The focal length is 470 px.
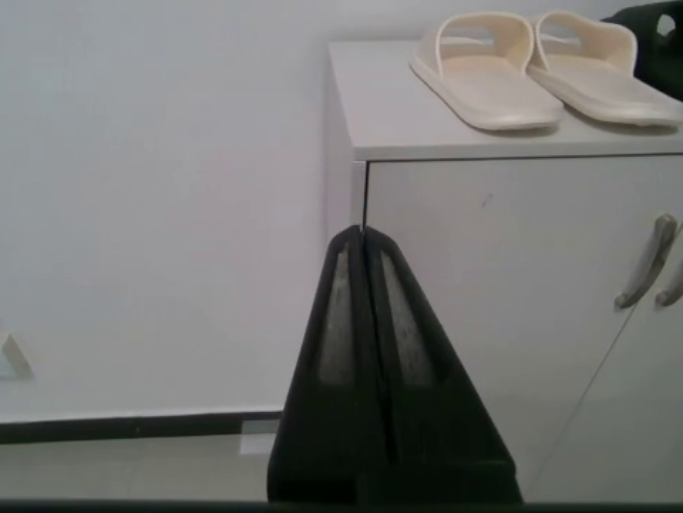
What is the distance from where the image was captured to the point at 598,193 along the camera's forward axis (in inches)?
14.35

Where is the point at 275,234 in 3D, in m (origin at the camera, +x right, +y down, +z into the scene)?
(-0.103, -0.033, 0.708)

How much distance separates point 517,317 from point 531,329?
0.028m

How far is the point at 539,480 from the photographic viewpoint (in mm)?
660

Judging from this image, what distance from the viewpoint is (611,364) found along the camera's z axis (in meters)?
0.503

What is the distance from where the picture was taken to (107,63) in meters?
0.552

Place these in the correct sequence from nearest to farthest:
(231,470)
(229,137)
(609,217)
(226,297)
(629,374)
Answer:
(609,217) → (629,374) → (229,137) → (226,297) → (231,470)

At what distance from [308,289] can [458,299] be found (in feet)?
1.254

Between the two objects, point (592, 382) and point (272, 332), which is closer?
point (592, 382)

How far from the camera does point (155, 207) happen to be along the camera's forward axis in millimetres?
664

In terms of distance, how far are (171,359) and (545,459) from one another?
64.2cm

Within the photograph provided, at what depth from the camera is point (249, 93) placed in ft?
1.932

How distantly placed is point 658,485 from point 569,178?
618 millimetres

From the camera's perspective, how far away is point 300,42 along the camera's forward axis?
0.564 meters

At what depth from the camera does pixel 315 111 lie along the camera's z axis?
0.607 metres

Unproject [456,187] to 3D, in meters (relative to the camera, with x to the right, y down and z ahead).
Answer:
(0.083, -0.050, 0.342)

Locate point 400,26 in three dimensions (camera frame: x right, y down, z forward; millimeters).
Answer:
(71, -282, 571)

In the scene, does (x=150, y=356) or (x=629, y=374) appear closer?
(x=629, y=374)

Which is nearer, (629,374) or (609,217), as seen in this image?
(609,217)

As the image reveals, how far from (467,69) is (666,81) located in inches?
6.64

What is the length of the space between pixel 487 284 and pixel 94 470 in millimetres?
912

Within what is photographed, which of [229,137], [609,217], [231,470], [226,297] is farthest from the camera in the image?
[231,470]

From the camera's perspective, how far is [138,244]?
2.283 ft
